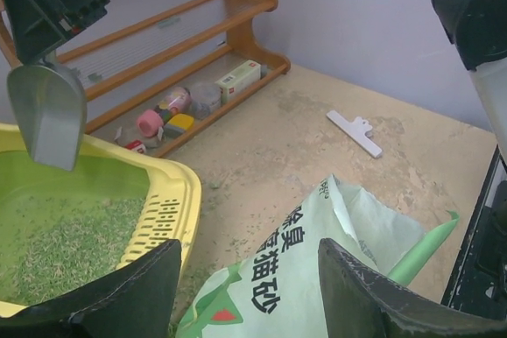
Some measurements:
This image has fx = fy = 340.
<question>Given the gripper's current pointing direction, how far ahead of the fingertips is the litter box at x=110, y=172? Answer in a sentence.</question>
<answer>The approach-axis offset between the TCP and the litter box is 287 mm.</answer>
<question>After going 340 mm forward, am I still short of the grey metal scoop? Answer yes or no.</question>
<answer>No</answer>
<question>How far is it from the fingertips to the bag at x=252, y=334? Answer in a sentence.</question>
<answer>Distance from the claw tips to the bag is estimated at 145 mm.</answer>
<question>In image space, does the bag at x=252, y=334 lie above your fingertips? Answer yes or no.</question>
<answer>No.</answer>
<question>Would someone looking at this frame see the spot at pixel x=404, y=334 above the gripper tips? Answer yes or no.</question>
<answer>No.</answer>
